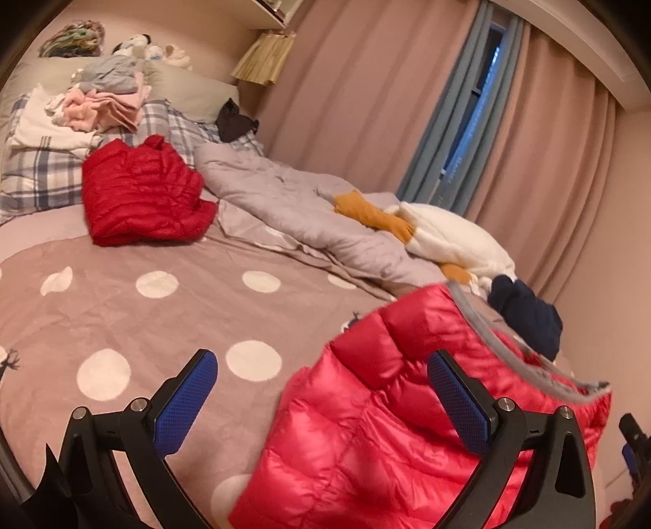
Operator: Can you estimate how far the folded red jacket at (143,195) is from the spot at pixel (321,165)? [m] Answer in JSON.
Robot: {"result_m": 1.160}
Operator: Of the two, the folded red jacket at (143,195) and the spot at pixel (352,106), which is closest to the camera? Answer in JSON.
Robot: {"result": "folded red jacket at (143,195)"}
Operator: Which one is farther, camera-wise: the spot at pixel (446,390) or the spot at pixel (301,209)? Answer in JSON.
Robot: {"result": "spot at pixel (301,209)"}
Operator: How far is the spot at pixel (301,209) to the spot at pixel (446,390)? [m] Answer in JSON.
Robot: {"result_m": 0.697}
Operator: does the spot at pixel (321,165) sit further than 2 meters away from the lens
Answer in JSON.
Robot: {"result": false}
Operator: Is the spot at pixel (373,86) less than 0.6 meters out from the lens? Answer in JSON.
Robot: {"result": false}
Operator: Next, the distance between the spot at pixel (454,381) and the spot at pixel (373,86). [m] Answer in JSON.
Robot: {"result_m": 1.543}
